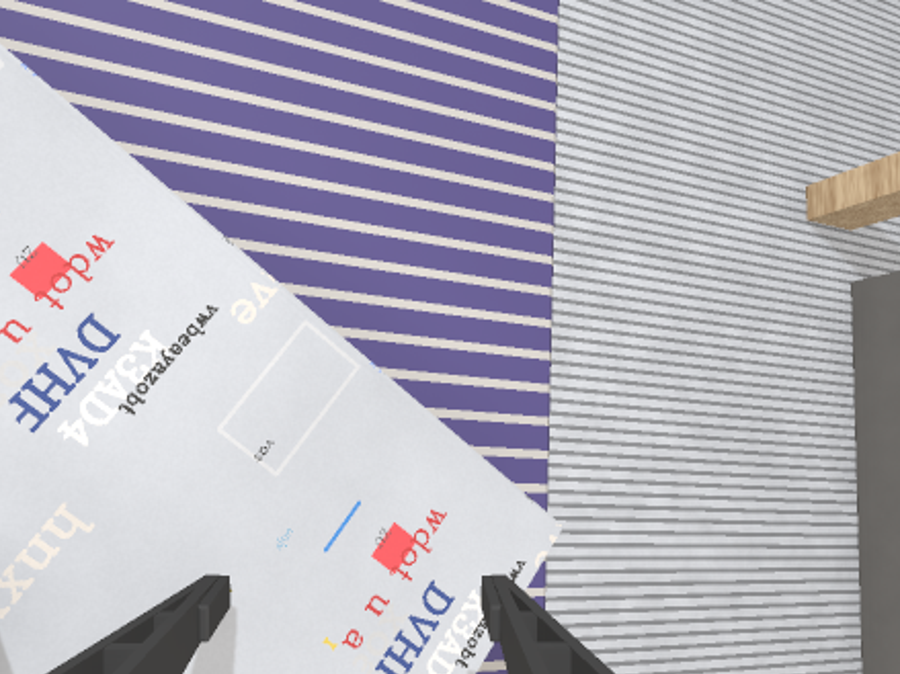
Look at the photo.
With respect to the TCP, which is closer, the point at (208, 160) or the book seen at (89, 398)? The book seen at (89, 398)
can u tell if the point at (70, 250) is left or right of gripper Left
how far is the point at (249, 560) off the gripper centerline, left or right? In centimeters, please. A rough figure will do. Left: 2 cm
